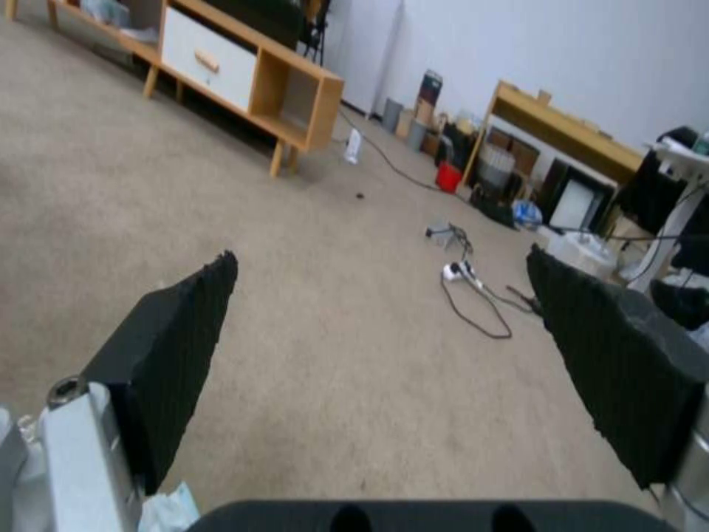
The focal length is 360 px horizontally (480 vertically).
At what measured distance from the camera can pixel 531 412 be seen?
1.066m

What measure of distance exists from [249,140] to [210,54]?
1.211 ft

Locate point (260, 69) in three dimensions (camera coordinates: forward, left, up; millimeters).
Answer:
(1575, 413, 650)

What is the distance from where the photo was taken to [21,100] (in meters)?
1.228

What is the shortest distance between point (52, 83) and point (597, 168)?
13.898ft

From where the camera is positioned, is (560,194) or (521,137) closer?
(560,194)

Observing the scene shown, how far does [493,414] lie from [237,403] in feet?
2.237

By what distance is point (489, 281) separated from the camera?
1.754 metres

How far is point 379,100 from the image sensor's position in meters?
4.461

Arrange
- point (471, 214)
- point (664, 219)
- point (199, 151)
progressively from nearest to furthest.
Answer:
point (199, 151), point (664, 219), point (471, 214)

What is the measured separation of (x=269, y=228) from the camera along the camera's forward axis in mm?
1262

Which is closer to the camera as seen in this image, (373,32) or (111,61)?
(111,61)

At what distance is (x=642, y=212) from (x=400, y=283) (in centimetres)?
179.1

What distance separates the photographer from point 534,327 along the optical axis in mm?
1560

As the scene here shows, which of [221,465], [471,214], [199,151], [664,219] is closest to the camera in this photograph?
[221,465]

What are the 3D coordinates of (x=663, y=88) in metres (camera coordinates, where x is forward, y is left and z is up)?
(3.830, -3.297, 1.430)

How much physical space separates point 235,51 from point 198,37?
193 millimetres

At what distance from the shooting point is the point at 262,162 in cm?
172.8

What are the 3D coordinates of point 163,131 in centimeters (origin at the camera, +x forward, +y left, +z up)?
(153.2, 81.6, 43.5)

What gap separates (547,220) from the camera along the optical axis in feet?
10.806

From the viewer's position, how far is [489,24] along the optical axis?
3.993 m

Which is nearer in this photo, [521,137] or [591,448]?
[591,448]

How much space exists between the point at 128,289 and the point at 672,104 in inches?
202.58
